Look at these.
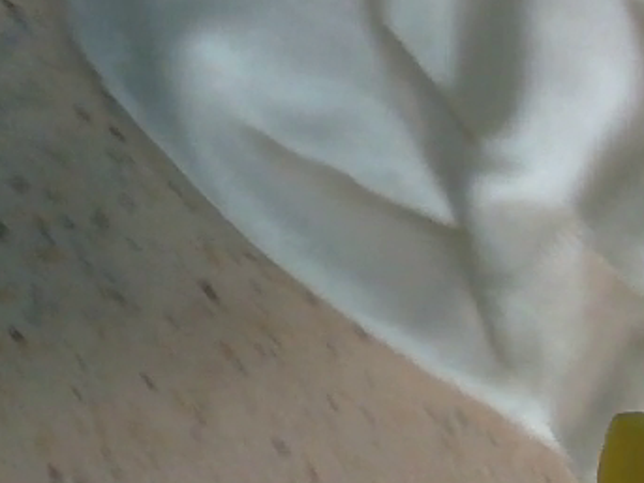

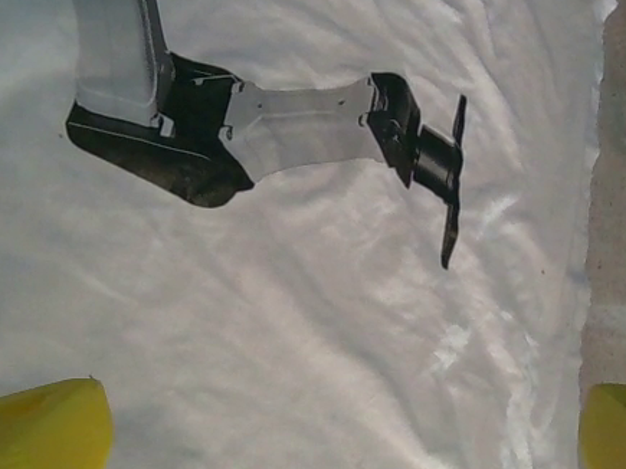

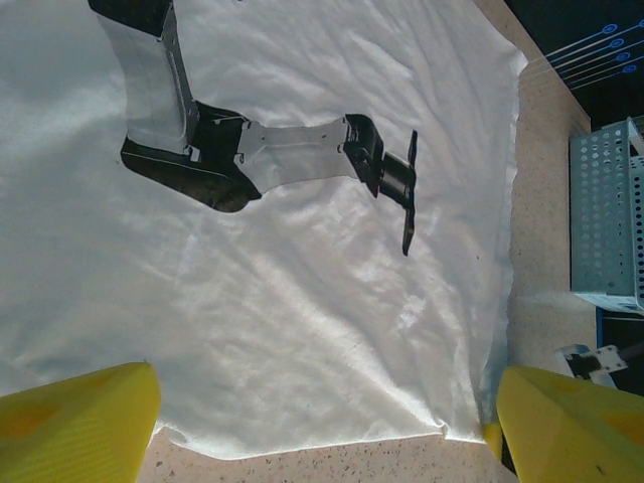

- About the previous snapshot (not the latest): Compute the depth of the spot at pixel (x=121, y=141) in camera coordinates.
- 21.9 cm
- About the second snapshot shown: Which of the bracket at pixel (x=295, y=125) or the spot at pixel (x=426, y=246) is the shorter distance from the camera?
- The bracket at pixel (x=295, y=125)
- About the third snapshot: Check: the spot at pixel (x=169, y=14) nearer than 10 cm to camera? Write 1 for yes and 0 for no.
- 0
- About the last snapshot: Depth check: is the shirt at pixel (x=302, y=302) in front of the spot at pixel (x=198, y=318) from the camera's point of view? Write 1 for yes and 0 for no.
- 0
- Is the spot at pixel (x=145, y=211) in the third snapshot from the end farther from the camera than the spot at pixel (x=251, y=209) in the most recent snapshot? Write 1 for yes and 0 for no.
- 0
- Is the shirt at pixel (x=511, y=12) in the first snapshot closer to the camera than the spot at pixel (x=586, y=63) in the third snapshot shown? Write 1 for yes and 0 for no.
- 1
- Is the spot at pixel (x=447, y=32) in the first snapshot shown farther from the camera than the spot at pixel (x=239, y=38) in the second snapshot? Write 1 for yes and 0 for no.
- 0
